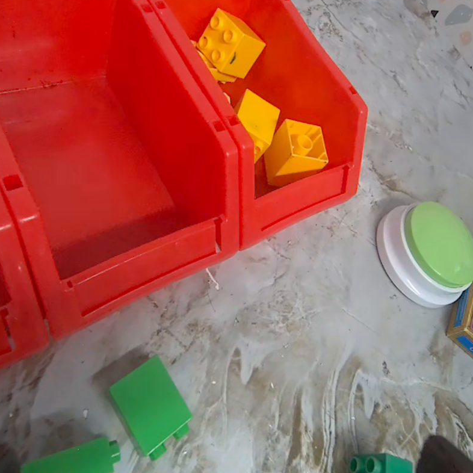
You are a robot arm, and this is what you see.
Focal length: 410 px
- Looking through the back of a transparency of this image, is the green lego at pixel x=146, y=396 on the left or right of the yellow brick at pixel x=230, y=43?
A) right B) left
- A)
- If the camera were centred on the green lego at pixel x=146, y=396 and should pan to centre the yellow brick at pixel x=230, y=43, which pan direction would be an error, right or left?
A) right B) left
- B)
